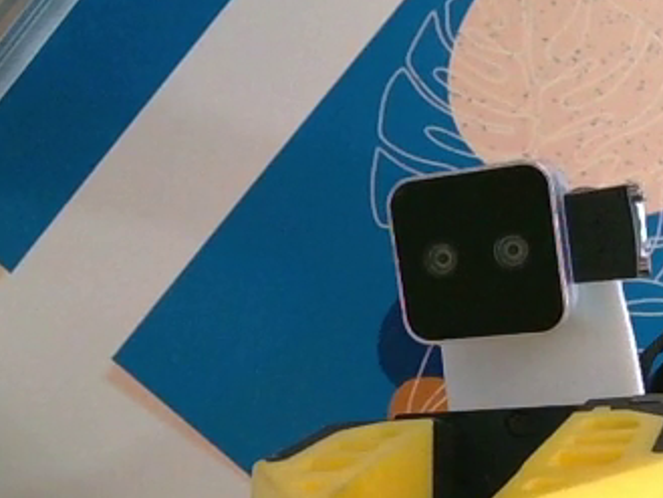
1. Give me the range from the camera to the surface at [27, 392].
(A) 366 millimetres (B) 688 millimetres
(B) 688 millimetres
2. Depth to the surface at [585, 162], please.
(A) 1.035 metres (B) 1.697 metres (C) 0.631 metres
(C) 0.631 metres
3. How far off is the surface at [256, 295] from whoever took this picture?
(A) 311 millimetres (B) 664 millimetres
(B) 664 millimetres
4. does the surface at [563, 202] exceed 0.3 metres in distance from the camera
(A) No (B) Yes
(A) No
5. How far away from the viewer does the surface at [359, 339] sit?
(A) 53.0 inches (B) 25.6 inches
(B) 25.6 inches
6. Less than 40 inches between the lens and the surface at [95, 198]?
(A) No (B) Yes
(B) Yes
